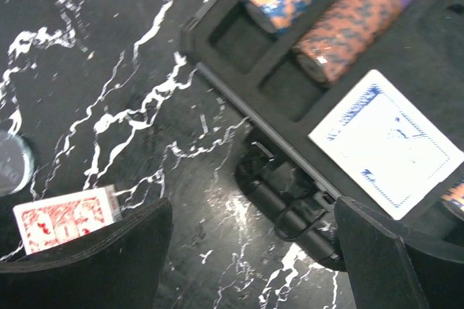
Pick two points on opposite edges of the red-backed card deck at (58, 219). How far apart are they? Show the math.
Actual size ≈ 9.5 cm
Endpoints: (19, 230), (118, 203)
Size in the image = √((118 − 19)² + (230 − 203)²) = 103 px
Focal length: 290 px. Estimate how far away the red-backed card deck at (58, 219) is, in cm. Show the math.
Distance from the camera = focal length × actual size ÷ size in the image = 290 × 9.5 ÷ 103 = 26.7 cm
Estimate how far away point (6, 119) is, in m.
0.28
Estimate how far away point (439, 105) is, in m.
0.21
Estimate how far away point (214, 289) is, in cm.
28.6
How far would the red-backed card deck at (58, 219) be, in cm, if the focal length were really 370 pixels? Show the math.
Distance from the camera = focal length × actual size ÷ size in the image = 370 × 9.5 ÷ 103 = 34.1 cm
